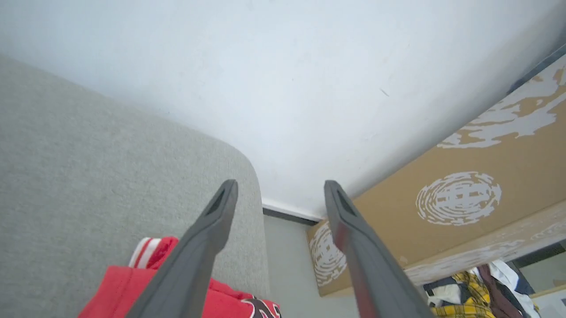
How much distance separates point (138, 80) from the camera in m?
0.42

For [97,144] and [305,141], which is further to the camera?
[305,141]

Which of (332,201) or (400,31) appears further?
(400,31)

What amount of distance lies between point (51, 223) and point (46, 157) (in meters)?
0.08

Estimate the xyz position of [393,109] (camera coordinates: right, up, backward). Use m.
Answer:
(0.273, 0.164, -0.538)

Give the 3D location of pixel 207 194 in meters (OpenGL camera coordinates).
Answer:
(-0.103, -0.025, -0.298)

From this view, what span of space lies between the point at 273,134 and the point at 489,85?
1.793 feet

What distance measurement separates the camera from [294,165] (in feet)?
2.06

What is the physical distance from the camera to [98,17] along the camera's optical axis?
1.145 ft

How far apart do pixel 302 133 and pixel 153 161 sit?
14.18 inches

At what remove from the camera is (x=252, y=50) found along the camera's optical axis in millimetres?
413

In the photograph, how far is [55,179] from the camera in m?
0.20

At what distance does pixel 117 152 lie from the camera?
0.26m

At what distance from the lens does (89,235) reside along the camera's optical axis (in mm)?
187

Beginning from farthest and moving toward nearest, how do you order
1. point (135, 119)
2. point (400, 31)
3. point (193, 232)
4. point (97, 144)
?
point (400, 31) > point (135, 119) > point (97, 144) > point (193, 232)

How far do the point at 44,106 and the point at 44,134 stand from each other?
53 mm

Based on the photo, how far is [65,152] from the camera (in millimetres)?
219
